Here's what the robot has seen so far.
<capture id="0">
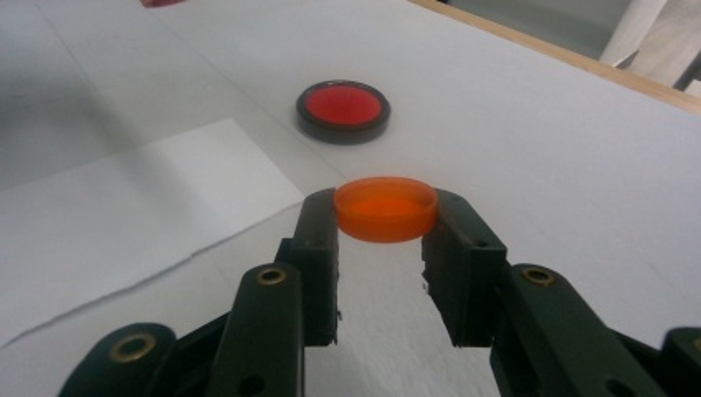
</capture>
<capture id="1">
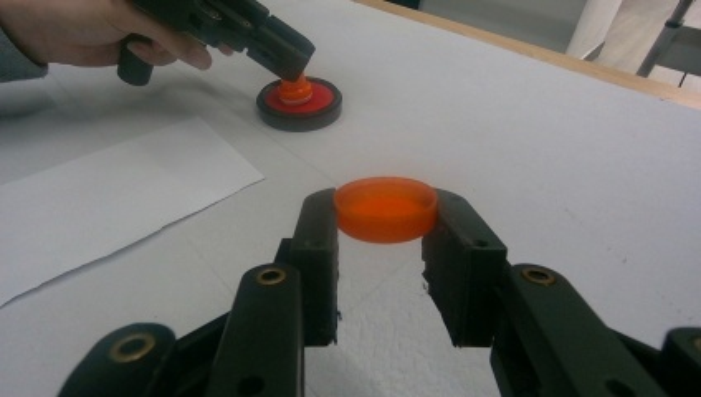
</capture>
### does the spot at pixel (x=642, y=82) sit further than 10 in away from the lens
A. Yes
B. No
A

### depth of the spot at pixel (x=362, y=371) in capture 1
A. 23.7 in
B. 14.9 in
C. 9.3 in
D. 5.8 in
D

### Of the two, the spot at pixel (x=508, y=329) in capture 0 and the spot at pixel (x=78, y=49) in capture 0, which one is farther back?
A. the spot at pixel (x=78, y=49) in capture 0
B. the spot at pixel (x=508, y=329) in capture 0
A

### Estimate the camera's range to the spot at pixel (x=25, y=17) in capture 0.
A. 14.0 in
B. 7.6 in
A

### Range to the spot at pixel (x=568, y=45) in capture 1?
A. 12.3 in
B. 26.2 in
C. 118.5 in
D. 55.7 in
D

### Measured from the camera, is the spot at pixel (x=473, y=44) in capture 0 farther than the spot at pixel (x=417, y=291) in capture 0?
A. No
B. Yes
B

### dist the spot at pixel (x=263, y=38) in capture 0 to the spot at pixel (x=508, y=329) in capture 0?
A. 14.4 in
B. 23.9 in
A

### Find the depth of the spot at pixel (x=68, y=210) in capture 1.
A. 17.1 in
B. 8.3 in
B

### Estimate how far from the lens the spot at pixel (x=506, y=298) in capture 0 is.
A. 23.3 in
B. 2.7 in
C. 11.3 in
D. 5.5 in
B

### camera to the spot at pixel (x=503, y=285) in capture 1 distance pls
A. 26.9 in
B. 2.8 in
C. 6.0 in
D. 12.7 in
B

